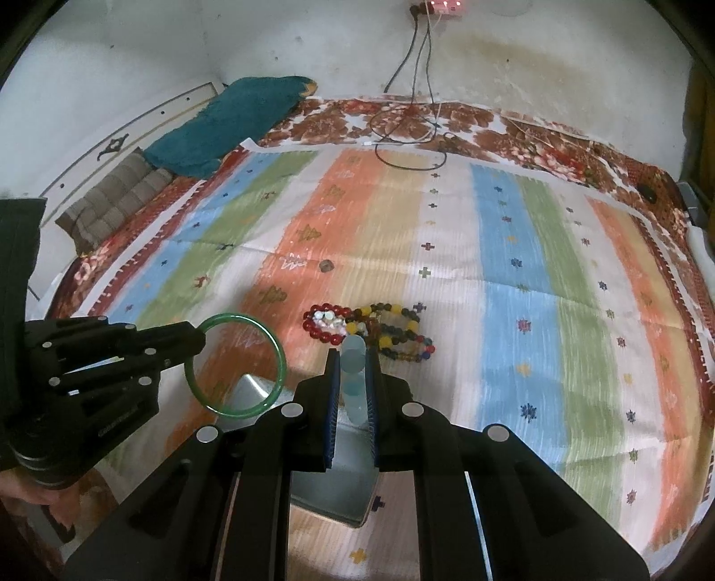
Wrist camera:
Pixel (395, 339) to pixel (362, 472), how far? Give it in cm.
approximately 15.2 cm
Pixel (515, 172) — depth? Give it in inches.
approximately 21.9 in
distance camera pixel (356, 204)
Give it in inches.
approximately 18.9 in
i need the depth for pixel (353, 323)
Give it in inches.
approximately 12.3 in
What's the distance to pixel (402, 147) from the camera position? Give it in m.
approximately 0.637 m
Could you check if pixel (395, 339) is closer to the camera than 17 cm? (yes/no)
no
